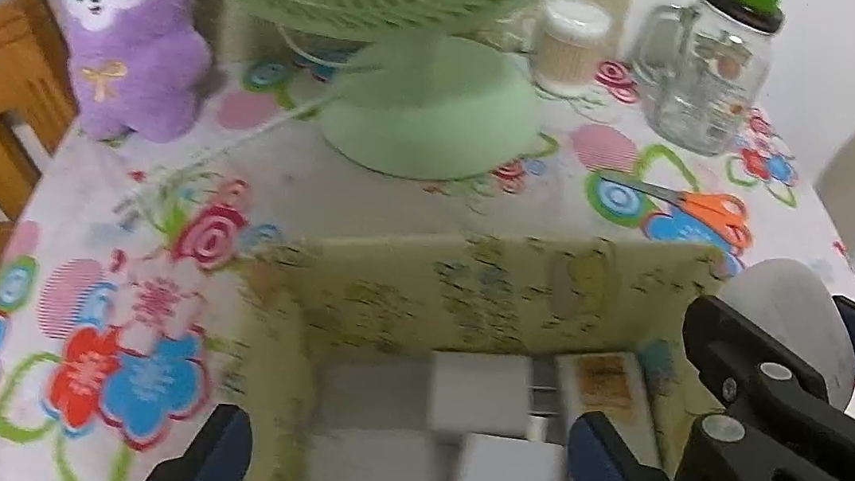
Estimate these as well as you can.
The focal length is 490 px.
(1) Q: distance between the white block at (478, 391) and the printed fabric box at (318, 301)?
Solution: 8.0 centimetres
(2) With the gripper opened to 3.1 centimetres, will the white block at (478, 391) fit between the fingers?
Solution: No
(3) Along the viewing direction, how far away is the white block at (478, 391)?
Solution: 21.3 centimetres
